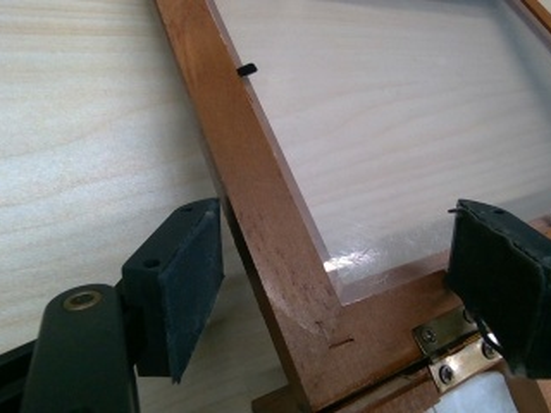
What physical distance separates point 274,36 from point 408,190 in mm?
95

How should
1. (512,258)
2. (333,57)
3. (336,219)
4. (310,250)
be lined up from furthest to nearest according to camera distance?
(333,57)
(336,219)
(310,250)
(512,258)

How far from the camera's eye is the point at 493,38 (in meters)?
0.247

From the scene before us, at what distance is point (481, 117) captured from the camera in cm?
21.0

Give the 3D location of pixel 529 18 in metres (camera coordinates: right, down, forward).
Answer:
(0.169, -0.125, 0.233)

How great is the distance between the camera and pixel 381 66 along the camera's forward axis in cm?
19.4

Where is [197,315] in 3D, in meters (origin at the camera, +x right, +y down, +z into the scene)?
(-0.017, 0.023, 0.082)

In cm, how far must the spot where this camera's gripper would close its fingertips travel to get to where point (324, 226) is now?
3.5

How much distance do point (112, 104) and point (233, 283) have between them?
0.249ft

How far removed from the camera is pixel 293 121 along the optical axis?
6.35 inches

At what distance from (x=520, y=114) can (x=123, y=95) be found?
23.0 centimetres

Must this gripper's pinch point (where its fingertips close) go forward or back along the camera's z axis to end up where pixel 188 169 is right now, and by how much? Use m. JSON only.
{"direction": "forward", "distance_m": 0.025}

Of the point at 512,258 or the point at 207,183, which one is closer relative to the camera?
the point at 512,258

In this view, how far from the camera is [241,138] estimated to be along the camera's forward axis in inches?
4.25

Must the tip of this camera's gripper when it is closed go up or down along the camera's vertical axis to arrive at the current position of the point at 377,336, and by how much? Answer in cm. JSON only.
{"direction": "down", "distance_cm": 2.3}

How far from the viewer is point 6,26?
0.438 ft

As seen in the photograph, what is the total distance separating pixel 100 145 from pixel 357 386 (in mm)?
109

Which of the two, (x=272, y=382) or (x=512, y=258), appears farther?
(x=272, y=382)

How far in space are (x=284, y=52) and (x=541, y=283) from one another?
0.148 meters

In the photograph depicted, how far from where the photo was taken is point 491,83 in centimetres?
22.7

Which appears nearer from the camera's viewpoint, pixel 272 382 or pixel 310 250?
pixel 310 250

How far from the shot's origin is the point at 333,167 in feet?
0.523

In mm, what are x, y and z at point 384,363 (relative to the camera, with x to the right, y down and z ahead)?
(25, 36, 84)

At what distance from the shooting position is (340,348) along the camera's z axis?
8.3 centimetres

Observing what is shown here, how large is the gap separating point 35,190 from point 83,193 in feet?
0.042

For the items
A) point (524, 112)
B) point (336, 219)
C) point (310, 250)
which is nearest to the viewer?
point (310, 250)

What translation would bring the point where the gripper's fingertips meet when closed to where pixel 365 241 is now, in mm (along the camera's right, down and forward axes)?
(18, 7, 39)
